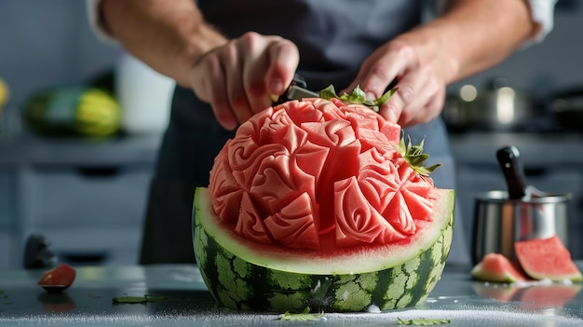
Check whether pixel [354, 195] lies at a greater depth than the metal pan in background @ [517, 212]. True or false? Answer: false
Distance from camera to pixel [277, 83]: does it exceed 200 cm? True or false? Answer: false
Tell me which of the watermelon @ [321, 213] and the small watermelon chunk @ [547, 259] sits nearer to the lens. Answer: the watermelon
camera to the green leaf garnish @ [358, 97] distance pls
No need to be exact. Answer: 131 cm
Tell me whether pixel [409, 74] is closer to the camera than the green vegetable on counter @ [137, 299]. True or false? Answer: false
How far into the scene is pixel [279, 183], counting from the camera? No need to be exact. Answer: 123 cm
